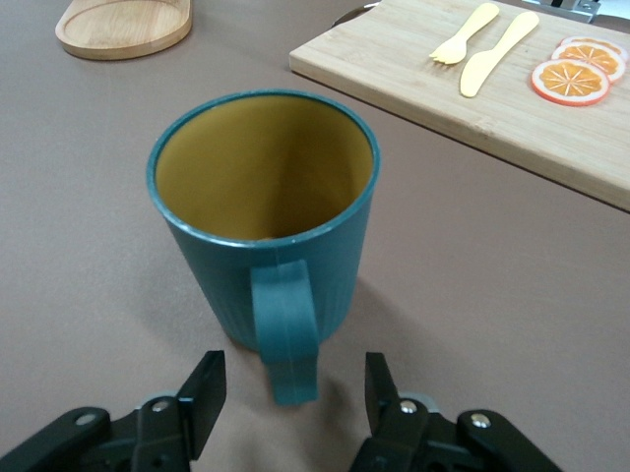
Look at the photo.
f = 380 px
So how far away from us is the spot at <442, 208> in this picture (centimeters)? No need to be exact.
The depth is 25 cm.

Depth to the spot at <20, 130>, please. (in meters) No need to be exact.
Approximately 0.31 m.

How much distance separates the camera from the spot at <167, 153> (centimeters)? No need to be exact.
14 cm.

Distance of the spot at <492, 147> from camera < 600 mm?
Yes.

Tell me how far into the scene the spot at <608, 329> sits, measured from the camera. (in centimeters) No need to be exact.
20 cm or so.

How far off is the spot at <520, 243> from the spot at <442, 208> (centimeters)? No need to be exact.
About 5 cm.

